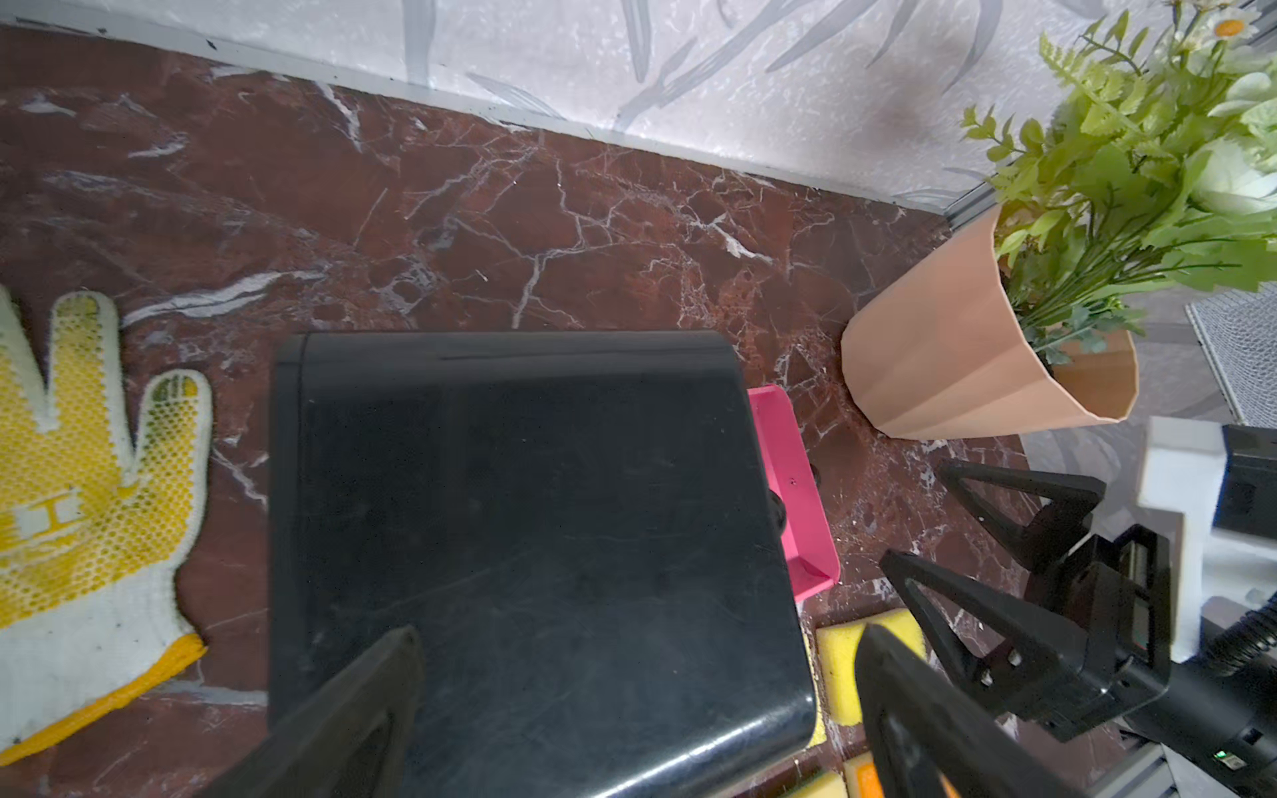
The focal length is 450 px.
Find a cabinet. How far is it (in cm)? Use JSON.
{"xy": [526, 526], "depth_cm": 16.1}
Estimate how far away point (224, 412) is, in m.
0.285
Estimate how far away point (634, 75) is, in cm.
45.2
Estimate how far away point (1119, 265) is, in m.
0.339
